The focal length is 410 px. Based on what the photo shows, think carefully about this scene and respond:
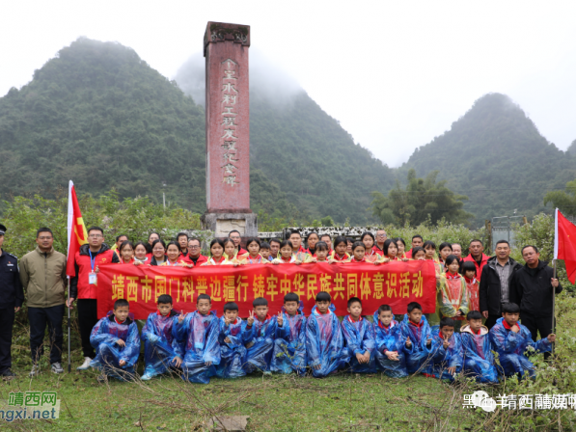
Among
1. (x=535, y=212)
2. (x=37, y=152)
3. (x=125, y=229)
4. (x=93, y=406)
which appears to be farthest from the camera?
(x=535, y=212)

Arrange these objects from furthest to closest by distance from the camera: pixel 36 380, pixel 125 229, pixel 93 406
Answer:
1. pixel 125 229
2. pixel 36 380
3. pixel 93 406

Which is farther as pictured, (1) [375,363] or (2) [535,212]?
(2) [535,212]

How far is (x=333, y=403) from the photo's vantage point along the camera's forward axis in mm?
3826

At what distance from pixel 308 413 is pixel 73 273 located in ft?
9.95

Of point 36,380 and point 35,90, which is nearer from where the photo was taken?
point 36,380

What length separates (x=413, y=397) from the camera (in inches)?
157

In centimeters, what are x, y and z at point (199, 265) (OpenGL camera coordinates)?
(-112, -63, -519)

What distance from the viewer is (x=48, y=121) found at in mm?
33527

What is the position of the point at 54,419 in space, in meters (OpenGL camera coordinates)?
(-1.99, -1.74, -3.51)

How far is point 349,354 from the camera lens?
4.54m

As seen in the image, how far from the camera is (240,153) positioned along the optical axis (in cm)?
963

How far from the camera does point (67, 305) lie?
4.80 meters

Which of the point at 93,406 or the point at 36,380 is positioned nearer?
the point at 93,406

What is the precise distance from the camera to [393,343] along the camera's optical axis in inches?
180

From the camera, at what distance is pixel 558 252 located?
4552mm

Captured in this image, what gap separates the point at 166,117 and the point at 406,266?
34.9 meters

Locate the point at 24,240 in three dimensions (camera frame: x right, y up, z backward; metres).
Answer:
(-3.95, -0.37, -6.15)

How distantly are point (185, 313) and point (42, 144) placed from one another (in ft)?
107

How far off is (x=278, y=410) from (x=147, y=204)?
23.6 ft

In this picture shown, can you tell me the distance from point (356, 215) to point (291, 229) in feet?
107

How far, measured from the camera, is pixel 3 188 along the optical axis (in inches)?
1070

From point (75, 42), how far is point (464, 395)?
52.2 meters
